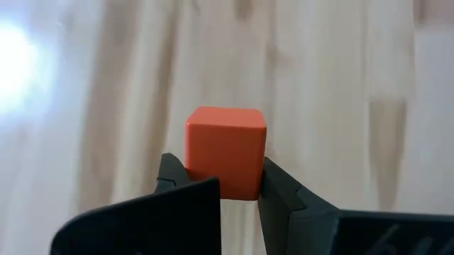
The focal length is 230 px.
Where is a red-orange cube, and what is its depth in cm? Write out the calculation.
Position in the image: (225, 130)
Edge pixels: (186, 150), (263, 155)
Span in pixels = √((263 - 186)² + (155 - 150)²) = 77 px
Real span ≈ 2.9 cm
Depth = focal length × real span / span in pixels = 230 × 2.9 / 77 = 8.7 cm
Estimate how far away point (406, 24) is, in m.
0.202
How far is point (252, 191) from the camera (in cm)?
9.0
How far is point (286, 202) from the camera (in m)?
0.066
